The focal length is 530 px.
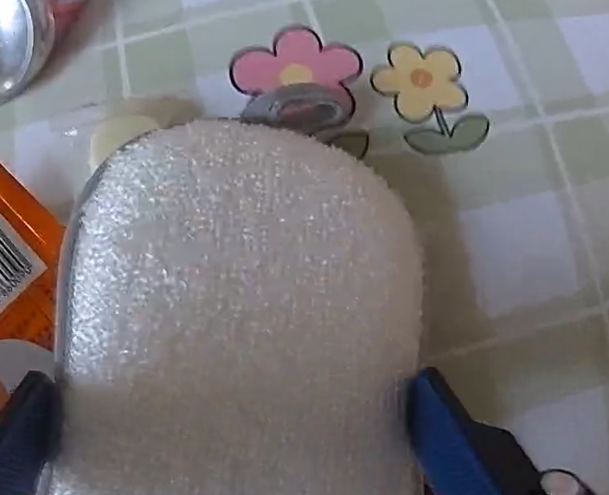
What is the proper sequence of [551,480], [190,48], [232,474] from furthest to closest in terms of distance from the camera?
[190,48]
[232,474]
[551,480]

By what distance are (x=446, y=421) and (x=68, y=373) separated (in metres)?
0.077

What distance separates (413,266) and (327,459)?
0.166ft

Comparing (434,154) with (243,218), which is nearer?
(243,218)

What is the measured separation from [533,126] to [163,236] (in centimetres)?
12.3

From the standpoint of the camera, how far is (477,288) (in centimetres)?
15.0

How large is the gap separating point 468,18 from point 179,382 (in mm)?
152

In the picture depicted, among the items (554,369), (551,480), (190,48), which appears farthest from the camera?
(190,48)

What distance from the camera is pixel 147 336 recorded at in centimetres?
10.5

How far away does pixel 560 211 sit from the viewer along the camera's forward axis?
0.155m

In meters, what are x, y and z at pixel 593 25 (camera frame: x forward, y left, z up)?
(0.171, -0.114, 0.083)

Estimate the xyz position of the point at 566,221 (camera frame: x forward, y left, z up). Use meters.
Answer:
(0.154, -0.083, 0.008)

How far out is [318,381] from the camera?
0.109m

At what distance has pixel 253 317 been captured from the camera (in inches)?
4.34

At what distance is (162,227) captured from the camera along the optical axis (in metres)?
0.113

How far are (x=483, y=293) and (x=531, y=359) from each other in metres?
0.025

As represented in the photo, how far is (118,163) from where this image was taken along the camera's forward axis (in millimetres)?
118

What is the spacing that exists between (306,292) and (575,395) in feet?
0.308

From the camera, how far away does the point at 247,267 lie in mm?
114

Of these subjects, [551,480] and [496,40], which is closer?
[551,480]

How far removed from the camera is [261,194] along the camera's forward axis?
0.120 meters

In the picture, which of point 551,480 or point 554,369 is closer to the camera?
point 551,480

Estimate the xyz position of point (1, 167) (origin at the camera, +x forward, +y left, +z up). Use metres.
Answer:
(0.145, 0.093, 0.025)
